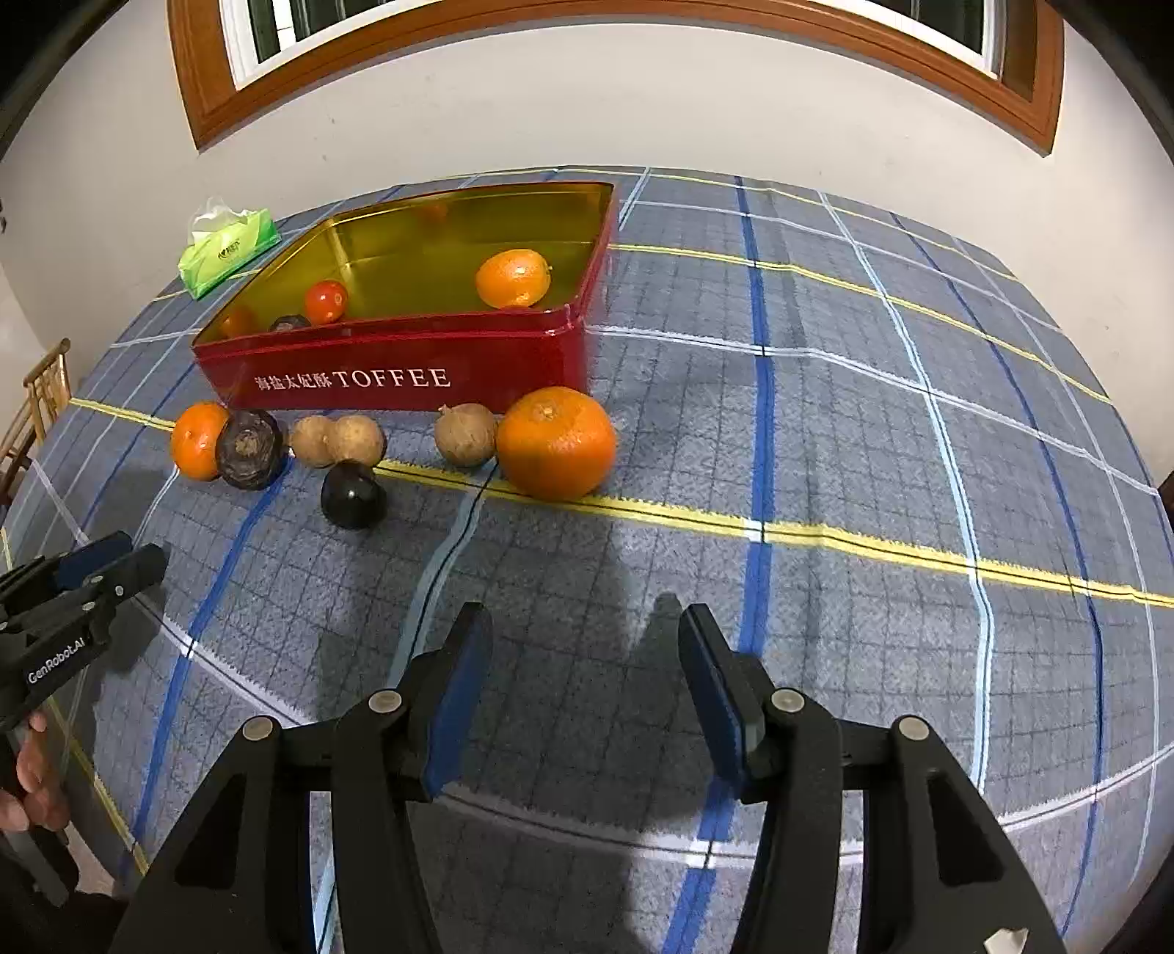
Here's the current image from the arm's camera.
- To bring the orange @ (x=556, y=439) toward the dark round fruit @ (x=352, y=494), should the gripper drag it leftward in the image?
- yes
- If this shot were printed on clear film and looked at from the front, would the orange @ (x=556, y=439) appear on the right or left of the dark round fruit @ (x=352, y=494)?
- right
